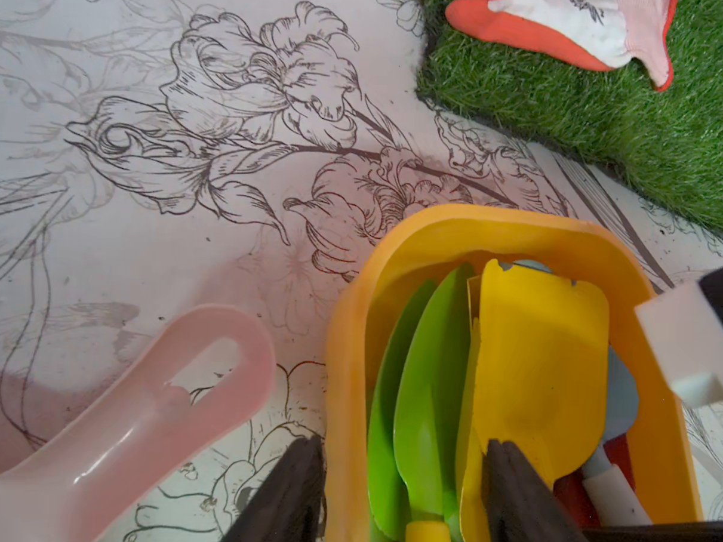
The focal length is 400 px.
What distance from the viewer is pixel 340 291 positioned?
7.65 inches

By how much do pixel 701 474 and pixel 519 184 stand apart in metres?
0.23

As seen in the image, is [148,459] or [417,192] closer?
[148,459]

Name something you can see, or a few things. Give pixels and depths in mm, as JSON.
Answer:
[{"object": "pink scoop", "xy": [114, 428], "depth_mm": 131}]

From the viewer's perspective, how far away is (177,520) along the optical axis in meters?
0.16

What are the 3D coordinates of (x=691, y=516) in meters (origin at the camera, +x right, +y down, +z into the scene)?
(0.133, 0.092, 0.154)

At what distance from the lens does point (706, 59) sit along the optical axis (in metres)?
0.32

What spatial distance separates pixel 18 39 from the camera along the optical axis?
16.6 centimetres

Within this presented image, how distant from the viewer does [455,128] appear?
23.6cm

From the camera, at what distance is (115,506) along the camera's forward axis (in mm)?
130

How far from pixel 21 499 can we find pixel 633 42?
0.36 m

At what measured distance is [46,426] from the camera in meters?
0.15

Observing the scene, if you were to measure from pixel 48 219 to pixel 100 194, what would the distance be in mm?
18

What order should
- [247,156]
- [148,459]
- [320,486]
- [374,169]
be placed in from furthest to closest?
1. [374,169]
2. [247,156]
3. [148,459]
4. [320,486]

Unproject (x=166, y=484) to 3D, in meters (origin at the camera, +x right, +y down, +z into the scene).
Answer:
(-0.068, 0.071, 0.161)

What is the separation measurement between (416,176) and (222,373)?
130mm

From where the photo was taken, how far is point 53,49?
0.17 meters

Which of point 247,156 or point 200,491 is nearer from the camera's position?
point 200,491
